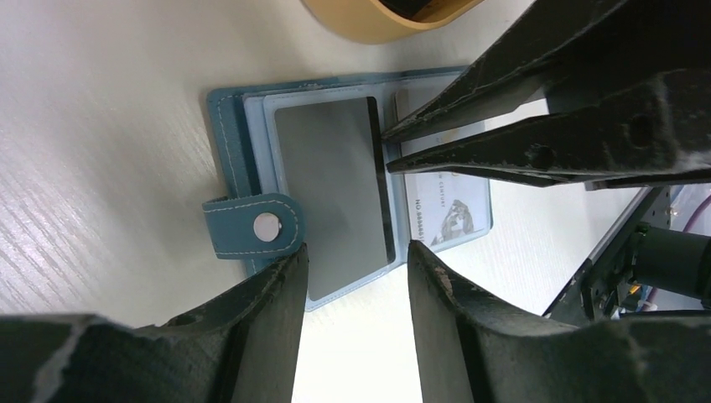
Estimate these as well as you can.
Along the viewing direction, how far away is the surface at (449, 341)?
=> 78 millimetres.
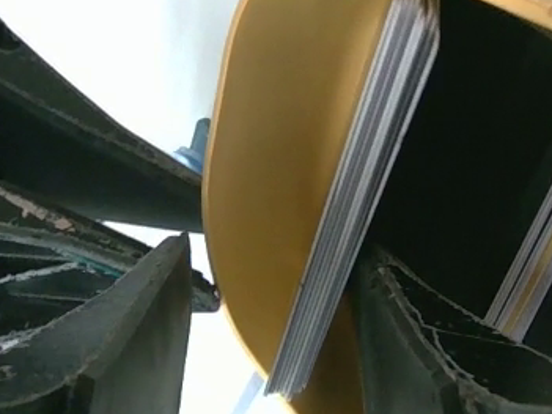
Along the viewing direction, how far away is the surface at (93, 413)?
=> 67 millimetres.
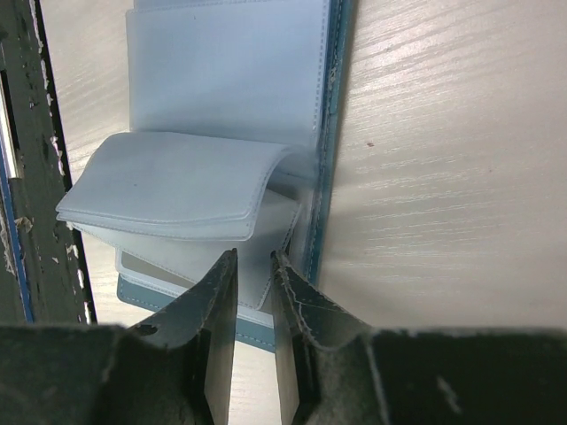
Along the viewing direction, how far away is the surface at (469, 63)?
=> 125 millimetres.
